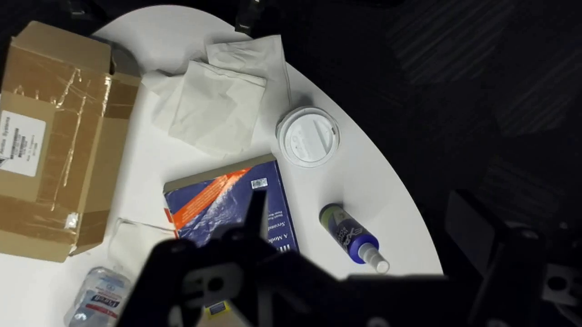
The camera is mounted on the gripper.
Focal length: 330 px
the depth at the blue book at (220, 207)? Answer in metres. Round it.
0.55 metres.
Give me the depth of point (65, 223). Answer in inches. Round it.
19 inches.
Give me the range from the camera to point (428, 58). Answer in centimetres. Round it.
156 centimetres.
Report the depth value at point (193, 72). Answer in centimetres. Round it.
51 centimetres.
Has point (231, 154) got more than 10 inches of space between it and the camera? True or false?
True.
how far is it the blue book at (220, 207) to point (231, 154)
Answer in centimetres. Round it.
9 centimetres.
